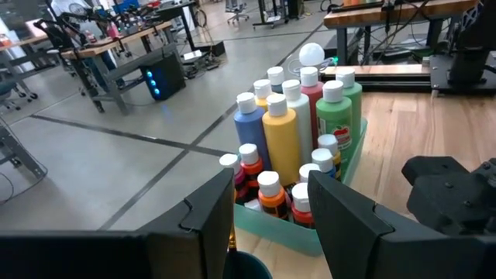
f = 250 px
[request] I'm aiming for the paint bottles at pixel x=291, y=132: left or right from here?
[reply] Should be right.
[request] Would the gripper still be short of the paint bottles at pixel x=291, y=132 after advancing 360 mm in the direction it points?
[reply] no
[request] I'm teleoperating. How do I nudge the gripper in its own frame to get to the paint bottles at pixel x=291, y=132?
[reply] Shift 47 mm right, 54 mm down and 241 mm forward.
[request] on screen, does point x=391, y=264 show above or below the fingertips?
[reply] Point x=391, y=264 appears below the fingertips in the photo.
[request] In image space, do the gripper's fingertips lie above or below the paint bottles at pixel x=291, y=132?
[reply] In the frame, the gripper's fingertips are below the paint bottles at pixel x=291, y=132.
